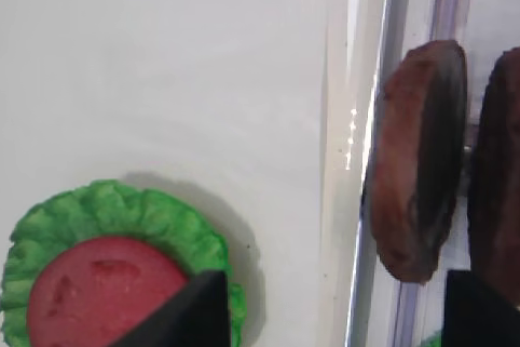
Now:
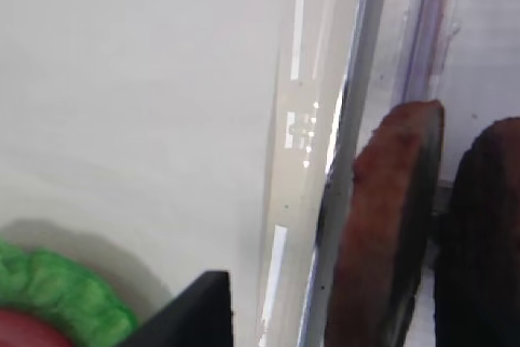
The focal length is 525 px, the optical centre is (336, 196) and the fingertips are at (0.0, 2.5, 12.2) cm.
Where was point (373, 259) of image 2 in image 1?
[401, 153]
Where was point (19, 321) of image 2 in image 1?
[137, 246]
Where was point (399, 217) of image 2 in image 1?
[420, 120]
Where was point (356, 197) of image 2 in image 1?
[387, 110]
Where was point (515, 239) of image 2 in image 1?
[511, 125]
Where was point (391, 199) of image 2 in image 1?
[412, 107]
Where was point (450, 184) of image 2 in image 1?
[477, 121]
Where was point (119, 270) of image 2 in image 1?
[209, 210]
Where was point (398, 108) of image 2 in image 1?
[421, 46]
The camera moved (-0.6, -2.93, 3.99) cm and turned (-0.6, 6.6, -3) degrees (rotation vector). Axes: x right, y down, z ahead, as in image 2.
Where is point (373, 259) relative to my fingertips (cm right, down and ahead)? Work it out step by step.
In image 1: (401, 153)
Lens distortion: small
Corrected for the turn = (401, 153) rotated by (0.6, -6.6, 3) degrees = (343, 150)
Disparity in y = 150 − 259 = -109 px
Pixels from centre = 150 − 196 = -46 px
Depth = (focal length × move down − pixels from centre × move ahead) / disparity = (525 × (-2.93) − (-46) × 3.99) / (-109) = (-1538.25 − (-183.54)) / (-109) = -1354.71 / (-109) = 12.4 cm
Right of the camera = (x − centre x) × depth / focal length = (373 − 336) × 12.4 / 525 = 0.9 cm
Down from the camera = (y − centre y) × depth / focal length = (259 − 196) × 12.4 / 525 = 1.5 cm
From the fingertips = (right, down, depth) − fingertips = (0.9, 1.5, 12.4) − (0.0, 2.5, 12.2) = (0.9, -1.0, 0.2) cm
Between the fingers? maybe
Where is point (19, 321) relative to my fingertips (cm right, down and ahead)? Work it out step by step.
In image 1: (137, 246)
Lens distortion: small
Corrected for the turn = (137, 246) rotated by (0.6, -6.6, 3) degrees = (62, 230)
Disparity in y = 230 − 321 = -91 px
Pixels from centre = 230 − 196 = 34 px
Depth = (focal length × move down − pixels from centre × move ahead) / disparity = (525 × (-2.93) − 34 × 3.99) / (-91) = (-1538.25 − 135.66) / (-91) = -1673.91 / (-91) = 18.4 cm
Right of the camera ≈ -10.9 cm
Down from the camera ≈ 4.4 cm
From the fingertips = (right, down, depth) − fingertips = (-10.9, 4.4, 18.4) − (0.0, 2.5, 12.2) = (-10.9, 1.9, 6.2) cm
Between the fingers? no
